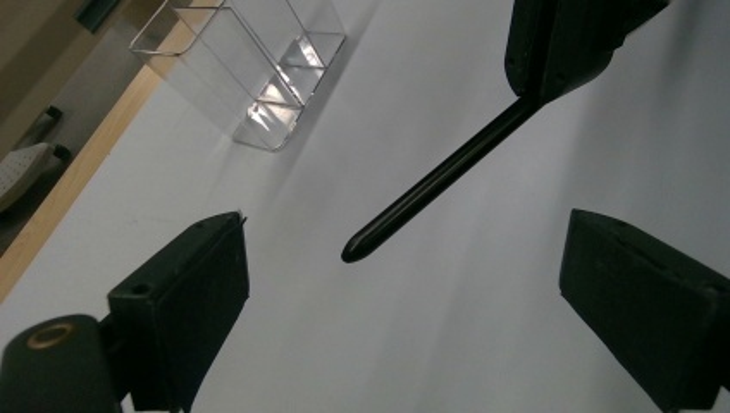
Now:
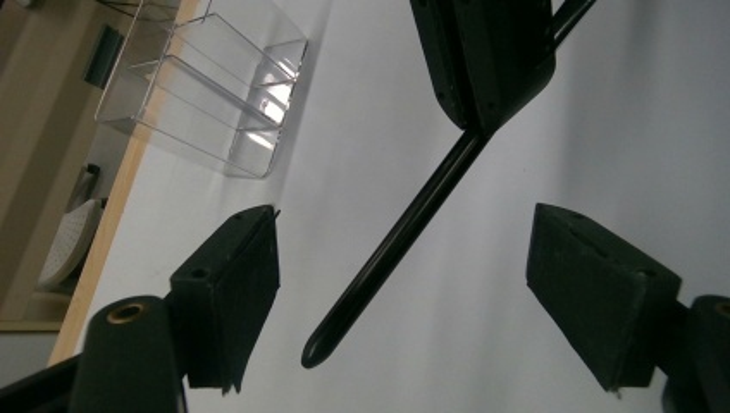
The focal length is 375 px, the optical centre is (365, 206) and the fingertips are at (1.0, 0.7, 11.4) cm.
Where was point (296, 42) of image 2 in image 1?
[335, 34]
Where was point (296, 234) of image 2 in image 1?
[299, 213]
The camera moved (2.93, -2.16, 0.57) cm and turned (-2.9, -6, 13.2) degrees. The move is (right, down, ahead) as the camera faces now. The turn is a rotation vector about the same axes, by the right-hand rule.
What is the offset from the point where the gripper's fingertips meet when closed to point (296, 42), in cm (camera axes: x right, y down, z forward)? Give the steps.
Match in image 1: (335, 34)
Lens distortion: small
With the camera's turn undone = (335, 34) rotated by (2.9, 6, -13.2) degrees = (332, 19)
Parallax in x = 332 - 296 = 36 px
Pixels from centre = 332 - 365 = -33 px
Depth = (focal length * move right - pixels from centre * move ahead) / parallax = (375 * 2.93 - (-33) * 0.57) / 36 = (1098.75 - (-18.81)) / 36 = 1117.56 / 36 = 31.0 cm
Right of the camera = (x - centre x) * depth / focal length = (296 - 365) * 31.0 / 375 = -5.7 cm
Down from the camera = (y - centre y) * depth / focal length = (42 - 206) * 31.0 / 375 = -13.6 cm
From the fingertips = (right, down, depth) - fingertips = (-5.7, -13.6, 31.0) - (1.0, 0.7, 11.4) = (-6.7, -14.3, 19.6) cm
Between the fingers? no
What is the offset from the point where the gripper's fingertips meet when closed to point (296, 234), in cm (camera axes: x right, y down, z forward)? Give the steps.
Match in image 1: (299, 213)
Lens distortion: small
With the camera's turn undone = (299, 213) rotated by (2.9, 6, -13.2) degrees = (340, 204)
Parallax in x = 340 - 296 = 44 px
Pixels from centre = 340 - 365 = -25 px
Depth = (focal length * move right - pixels from centre * move ahead) / parallax = (375 * 2.93 - (-25) * 0.57) / 44 = (1098.75 - (-14.25)) / 44 = 1113 / 44 = 25.3 cm
Right of the camera = (x - centre x) * depth / focal length = (296 - 365) * 25.3 / 375 = -4.7 cm
Down from the camera = (y - centre y) * depth / focal length = (234 - 206) * 25.3 / 375 = 1.9 cm
From the fingertips = (right, down, depth) - fingertips = (-4.7, 1.9, 25.3) - (1.0, 0.7, 11.4) = (-5.7, 1.2, 13.9) cm
Between the fingers? no
